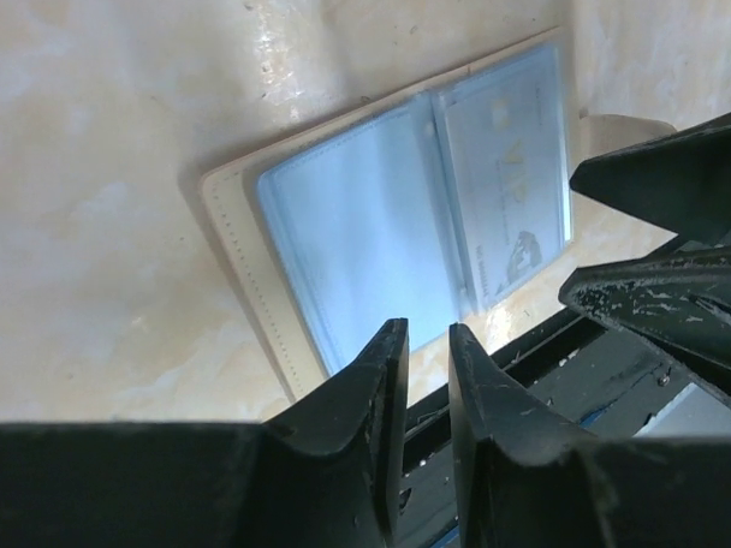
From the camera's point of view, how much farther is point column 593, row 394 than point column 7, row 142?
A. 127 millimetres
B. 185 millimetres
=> B
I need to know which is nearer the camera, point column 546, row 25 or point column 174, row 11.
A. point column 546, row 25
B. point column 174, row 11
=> B
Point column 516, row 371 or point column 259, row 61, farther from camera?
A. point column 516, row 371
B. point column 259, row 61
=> A
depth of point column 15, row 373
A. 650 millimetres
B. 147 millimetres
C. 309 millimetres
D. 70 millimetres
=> B
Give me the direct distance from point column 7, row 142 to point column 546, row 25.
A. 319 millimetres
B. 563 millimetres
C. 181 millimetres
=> C
